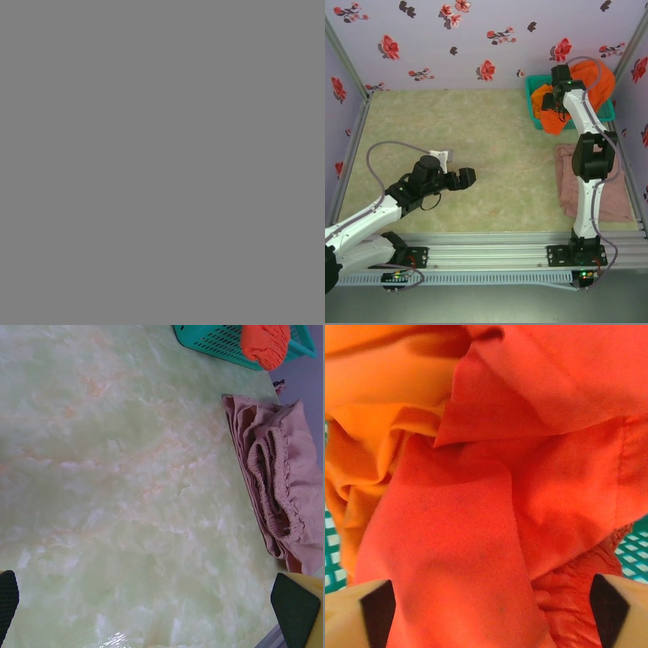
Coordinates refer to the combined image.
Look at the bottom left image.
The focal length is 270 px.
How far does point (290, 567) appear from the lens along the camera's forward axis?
0.42m

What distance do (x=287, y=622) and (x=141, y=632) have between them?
189 mm

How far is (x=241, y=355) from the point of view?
1.666 feet

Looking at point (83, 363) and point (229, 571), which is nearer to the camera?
point (83, 363)

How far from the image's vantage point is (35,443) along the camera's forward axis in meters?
0.23

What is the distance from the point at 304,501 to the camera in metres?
0.45

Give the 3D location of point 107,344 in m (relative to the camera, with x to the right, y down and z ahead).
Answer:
(-0.068, -0.178, 0.325)

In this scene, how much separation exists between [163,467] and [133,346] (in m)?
0.17

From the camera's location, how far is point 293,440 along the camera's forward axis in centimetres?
46.6

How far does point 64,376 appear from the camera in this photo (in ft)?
0.88

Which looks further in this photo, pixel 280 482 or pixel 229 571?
pixel 280 482

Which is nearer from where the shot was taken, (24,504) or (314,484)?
(24,504)

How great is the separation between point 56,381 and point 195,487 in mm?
210

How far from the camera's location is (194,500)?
34.5cm

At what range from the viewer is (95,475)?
259mm

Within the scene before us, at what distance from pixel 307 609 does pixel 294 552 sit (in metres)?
0.38

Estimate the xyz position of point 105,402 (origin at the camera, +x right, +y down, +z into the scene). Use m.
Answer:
(-0.064, -0.096, 0.295)

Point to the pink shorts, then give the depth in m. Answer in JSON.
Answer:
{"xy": [302, 474], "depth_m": 0.483}
